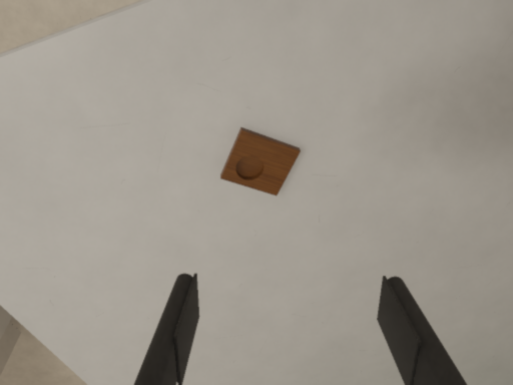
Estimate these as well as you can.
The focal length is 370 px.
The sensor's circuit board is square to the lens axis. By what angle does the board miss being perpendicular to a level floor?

About 56 deg.

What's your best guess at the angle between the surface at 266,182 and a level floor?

About 0 deg.

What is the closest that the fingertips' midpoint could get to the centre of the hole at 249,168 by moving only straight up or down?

About 8 centimetres.

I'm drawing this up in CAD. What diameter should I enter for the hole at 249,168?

About 3 centimetres.

